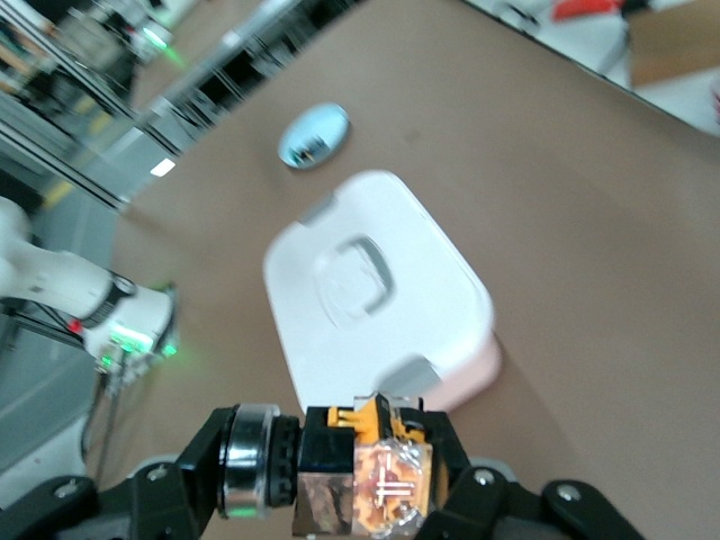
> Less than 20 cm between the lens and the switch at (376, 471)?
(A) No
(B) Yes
(B)
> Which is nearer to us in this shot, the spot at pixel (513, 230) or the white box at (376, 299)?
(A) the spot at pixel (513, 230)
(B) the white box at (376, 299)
(B)
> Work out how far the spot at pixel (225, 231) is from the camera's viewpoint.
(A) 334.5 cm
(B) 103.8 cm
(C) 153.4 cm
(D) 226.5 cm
(B)
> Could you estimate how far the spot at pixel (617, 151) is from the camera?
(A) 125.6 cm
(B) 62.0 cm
(B)
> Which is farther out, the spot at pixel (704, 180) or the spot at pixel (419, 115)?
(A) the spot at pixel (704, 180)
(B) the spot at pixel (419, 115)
(B)
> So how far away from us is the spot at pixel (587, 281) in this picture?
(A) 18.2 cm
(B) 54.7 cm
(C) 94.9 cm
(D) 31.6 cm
(B)
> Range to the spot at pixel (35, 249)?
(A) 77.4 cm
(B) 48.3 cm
(A)
